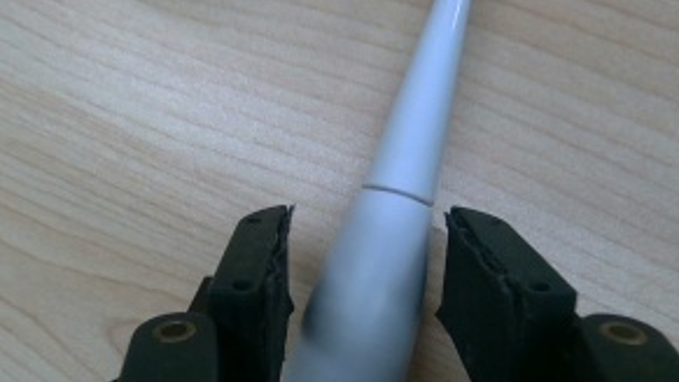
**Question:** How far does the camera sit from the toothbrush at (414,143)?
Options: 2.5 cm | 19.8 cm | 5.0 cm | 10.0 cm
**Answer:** 10.0 cm

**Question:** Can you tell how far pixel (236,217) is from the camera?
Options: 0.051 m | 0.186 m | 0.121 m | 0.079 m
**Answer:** 0.121 m

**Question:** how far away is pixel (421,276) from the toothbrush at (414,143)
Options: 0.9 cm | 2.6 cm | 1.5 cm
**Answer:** 2.6 cm

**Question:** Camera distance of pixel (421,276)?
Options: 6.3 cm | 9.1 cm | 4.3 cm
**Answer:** 9.1 cm

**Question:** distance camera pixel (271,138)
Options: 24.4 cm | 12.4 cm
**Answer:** 12.4 cm

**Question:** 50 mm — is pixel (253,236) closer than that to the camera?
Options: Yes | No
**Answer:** No

